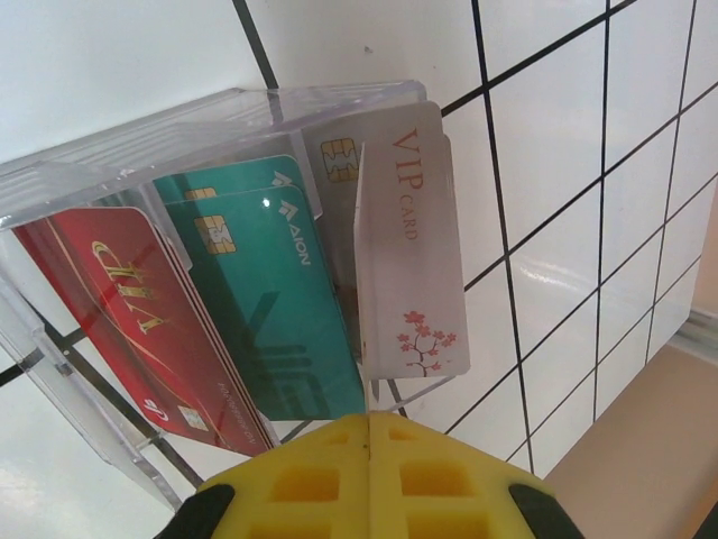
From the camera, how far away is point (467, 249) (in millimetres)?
240

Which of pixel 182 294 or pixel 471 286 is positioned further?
pixel 471 286

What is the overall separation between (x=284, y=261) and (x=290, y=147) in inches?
1.11

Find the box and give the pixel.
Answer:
[226, 122]

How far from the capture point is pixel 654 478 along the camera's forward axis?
18.10 inches

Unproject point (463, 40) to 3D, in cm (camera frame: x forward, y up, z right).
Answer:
(18.9, 10.0, 4.5)

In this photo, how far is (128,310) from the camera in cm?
11.4

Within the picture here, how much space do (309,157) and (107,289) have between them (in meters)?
0.06

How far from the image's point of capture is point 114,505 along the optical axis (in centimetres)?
16.9

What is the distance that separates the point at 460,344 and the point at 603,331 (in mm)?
311

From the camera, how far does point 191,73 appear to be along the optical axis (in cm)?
13.3

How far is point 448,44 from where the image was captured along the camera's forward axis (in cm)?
18.5

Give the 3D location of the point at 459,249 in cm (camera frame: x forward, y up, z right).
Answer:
(12.5, 0.7, 2.8)

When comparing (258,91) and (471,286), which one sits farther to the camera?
(471,286)

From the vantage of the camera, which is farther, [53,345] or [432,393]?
[432,393]

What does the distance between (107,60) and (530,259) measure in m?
0.24

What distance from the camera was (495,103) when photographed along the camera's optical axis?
0.21 metres

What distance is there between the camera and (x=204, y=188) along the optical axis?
4.04 inches
